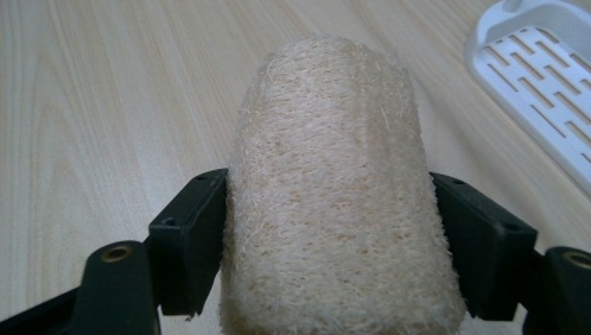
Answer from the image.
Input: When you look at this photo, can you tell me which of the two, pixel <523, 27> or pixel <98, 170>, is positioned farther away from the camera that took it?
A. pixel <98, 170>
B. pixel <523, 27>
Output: B.
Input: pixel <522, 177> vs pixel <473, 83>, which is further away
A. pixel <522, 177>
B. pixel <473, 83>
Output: B.
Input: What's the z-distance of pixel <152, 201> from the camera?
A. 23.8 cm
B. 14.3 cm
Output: B.
